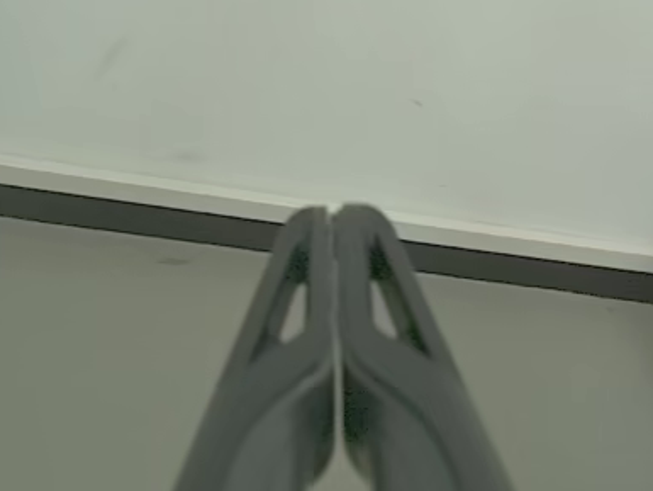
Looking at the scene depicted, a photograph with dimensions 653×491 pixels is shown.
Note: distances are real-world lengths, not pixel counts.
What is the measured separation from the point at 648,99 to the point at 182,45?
1.412 ft

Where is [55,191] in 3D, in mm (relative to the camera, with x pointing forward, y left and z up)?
(777, 256, 52)

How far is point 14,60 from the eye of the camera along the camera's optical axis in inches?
27.57

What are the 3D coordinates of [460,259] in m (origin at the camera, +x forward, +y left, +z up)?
(0.869, -0.140, -0.013)

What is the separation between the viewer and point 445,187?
81.5cm

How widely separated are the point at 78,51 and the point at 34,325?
0.784 feet

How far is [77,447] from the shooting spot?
63.9 cm

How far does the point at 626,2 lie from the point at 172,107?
409 mm

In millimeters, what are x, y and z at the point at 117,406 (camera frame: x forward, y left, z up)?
(674, 166, -128)

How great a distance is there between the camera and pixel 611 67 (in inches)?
29.04

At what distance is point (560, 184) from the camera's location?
820 millimetres

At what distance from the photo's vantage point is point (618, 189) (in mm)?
829

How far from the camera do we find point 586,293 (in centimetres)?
91.3

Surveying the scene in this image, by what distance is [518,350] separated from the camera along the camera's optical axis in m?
0.827

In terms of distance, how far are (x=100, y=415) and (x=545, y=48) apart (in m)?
0.487

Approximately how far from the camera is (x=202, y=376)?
28.22 inches
